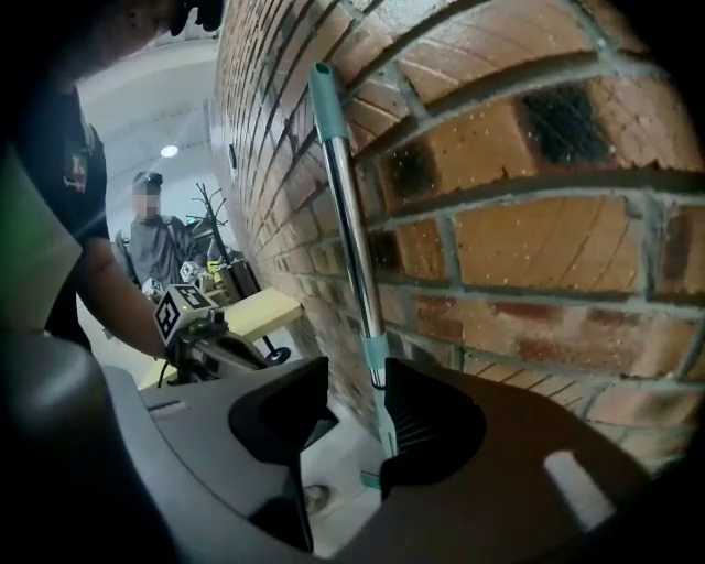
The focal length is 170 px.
Prompt: Depth of the pole at (350,243) from the viewer? (in cm)
Response: It's about 11.8 cm away.

Prompt: If you measured from the camera, would the point at (300,246) or the point at (415,173) be closer?
Response: The point at (415,173) is in front.

Prompt: Which one's nearer, the point at (458,364) or the point at (334,301)?
Response: Looks like the point at (458,364).

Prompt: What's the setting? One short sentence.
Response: It's an indoor room with a white ceiling, where people are near a yellow table.

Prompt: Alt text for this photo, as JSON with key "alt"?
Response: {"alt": "Wrist-camera view of dark gripper jaws near a silver and teal pole leaning by a brick wall, with people in the background"}

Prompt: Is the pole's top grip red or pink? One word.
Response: Teal

